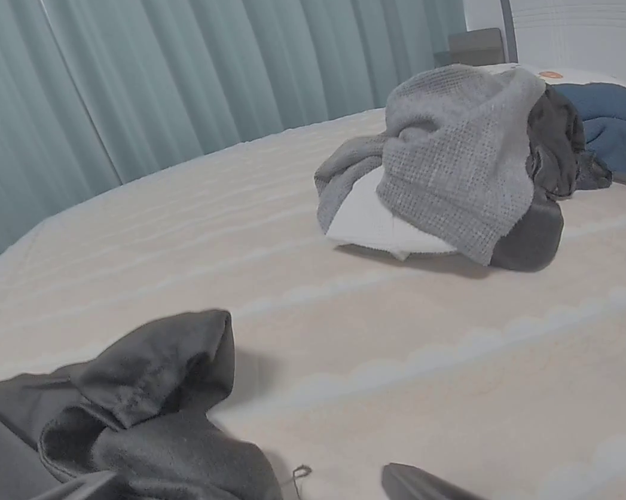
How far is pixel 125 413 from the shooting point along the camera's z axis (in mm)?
105

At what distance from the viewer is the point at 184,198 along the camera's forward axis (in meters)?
0.531

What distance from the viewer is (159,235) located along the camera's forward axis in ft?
1.237

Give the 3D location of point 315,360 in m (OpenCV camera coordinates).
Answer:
(0.002, 0.055, 0.151)

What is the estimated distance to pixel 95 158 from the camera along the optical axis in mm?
1219

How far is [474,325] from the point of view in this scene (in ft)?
0.511

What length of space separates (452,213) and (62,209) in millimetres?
1742

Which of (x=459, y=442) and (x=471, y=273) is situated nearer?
(x=459, y=442)

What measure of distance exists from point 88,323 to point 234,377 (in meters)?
0.173

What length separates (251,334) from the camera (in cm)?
17.6

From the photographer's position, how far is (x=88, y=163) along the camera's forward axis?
121.9 cm

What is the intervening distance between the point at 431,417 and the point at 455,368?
0.098 feet

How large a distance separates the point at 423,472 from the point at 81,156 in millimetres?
1650

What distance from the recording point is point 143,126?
1213 mm

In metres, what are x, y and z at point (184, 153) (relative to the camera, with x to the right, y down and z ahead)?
(-0.547, -0.448, 1.299)

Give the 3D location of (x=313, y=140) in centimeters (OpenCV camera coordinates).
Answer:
(0.7, -25.1, 72.1)

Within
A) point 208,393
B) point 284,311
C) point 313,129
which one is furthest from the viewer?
point 313,129

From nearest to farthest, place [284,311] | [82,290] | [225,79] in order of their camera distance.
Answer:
[284,311] < [82,290] < [225,79]

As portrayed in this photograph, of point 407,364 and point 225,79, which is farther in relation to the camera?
point 225,79

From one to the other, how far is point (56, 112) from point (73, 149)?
0.646ft

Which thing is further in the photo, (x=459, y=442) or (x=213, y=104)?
(x=213, y=104)

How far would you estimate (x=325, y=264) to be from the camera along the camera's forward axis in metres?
0.231

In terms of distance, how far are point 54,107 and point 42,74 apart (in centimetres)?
16.6
